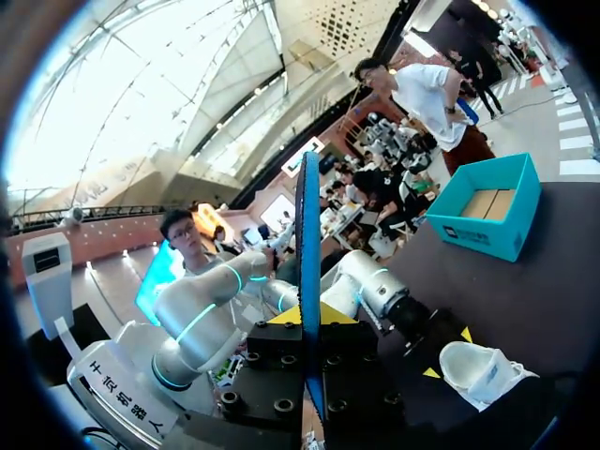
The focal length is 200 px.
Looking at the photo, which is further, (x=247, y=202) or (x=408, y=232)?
(x=247, y=202)

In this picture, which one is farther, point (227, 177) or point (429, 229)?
point (227, 177)

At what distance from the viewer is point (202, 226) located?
4.425m

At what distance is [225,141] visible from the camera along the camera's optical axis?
17.411 ft

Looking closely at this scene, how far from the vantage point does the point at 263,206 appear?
7473mm

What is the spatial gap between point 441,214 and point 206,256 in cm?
112.8

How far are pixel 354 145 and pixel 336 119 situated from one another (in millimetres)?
1343

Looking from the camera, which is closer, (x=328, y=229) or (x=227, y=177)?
(x=328, y=229)

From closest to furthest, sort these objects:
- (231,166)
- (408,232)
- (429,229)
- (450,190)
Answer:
(450,190), (429,229), (408,232), (231,166)

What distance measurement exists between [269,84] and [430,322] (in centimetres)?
659.8

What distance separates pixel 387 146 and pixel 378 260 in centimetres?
320.7

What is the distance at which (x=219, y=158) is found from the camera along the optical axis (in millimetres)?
5674

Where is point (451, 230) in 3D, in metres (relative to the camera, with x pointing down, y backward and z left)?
(-0.002, -0.532, -0.451)

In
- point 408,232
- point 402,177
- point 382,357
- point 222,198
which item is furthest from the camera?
point 222,198

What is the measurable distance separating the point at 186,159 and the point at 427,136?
21.656 feet

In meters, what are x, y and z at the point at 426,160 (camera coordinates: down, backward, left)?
(-1.528, -3.618, -2.465)

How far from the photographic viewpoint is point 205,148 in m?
4.883

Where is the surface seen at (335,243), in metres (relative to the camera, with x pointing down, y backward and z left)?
(0.171, -2.678, -0.299)

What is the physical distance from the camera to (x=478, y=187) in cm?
59.2

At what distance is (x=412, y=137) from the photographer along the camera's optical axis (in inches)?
151.21

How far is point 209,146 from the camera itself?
16.240ft

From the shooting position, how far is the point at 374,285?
1.354ft

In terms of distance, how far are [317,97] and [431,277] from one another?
7.159 metres
